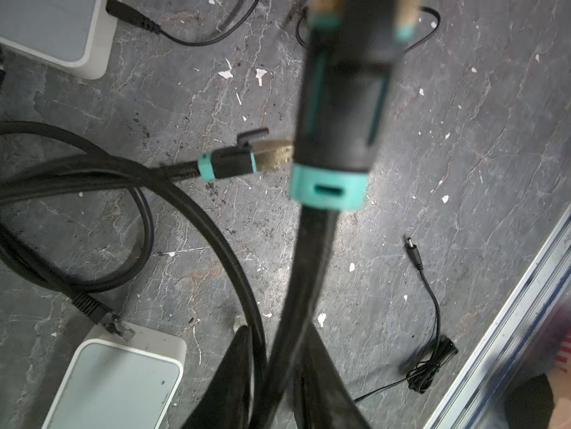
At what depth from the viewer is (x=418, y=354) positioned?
27.0 centimetres

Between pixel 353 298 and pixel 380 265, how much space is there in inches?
1.54

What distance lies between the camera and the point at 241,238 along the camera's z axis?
18.9 cm

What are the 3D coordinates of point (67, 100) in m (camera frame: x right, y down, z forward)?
(-0.136, -0.066, 0.140)

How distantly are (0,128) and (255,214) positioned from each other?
0.493 ft

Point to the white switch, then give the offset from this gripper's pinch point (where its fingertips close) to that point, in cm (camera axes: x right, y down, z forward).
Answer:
(118, 382), offset (-10.8, 5.9, 6.5)

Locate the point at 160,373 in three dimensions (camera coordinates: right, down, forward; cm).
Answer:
(-8.8, 10.3, 16.8)

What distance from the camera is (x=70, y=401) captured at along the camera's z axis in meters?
0.154

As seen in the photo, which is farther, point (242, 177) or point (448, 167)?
point (448, 167)

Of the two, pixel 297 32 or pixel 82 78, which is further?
pixel 297 32

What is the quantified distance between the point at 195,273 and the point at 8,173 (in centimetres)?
12.9

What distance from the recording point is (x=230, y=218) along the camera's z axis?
184mm

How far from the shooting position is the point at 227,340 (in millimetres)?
202

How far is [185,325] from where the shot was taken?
190 mm

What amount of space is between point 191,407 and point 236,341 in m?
0.177

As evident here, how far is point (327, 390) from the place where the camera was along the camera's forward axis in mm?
64

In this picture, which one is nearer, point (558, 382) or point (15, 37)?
point (15, 37)

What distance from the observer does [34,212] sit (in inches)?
5.78
